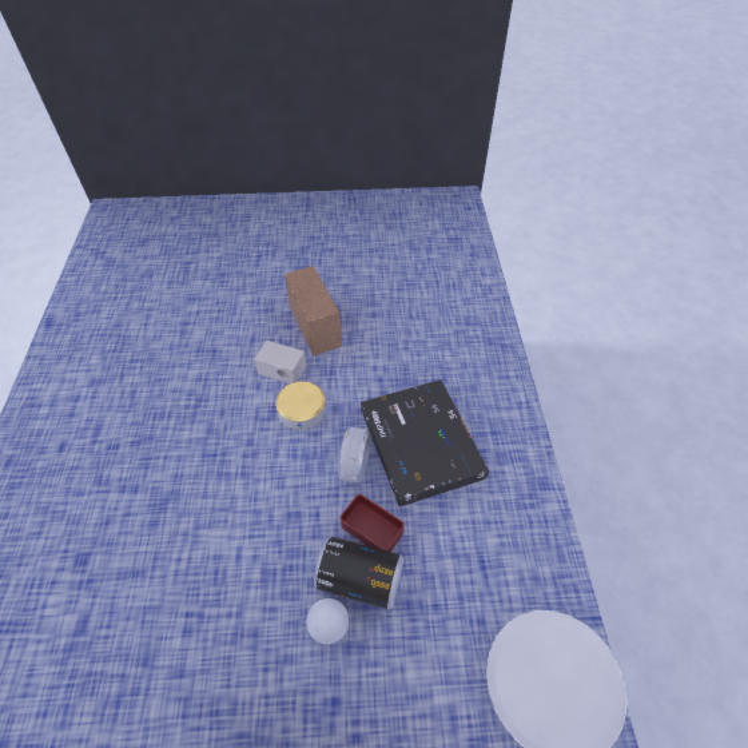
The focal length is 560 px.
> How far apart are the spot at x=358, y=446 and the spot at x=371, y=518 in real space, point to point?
About 11.6 centimetres
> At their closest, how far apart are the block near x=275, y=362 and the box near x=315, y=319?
About 2.5 centimetres
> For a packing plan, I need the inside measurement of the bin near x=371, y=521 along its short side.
About 4.8 centimetres
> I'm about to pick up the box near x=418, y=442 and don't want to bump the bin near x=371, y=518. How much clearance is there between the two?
About 2.6 centimetres
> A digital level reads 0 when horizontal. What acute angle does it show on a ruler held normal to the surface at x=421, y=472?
About 90 degrees
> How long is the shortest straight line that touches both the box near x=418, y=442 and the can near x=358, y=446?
About 1.0 centimetres
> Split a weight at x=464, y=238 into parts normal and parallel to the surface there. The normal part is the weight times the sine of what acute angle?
About 90 degrees
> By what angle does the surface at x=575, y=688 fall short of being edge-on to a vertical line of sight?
About 90 degrees
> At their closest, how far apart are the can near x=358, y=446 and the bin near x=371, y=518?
About 1.9 centimetres
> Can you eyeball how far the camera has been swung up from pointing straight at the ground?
About 38 degrees
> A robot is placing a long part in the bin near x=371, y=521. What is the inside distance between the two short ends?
About 8.4 centimetres
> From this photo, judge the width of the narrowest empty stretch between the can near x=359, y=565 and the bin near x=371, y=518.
About 0.7 centimetres
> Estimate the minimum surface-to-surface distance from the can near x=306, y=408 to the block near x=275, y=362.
About 1.8 centimetres
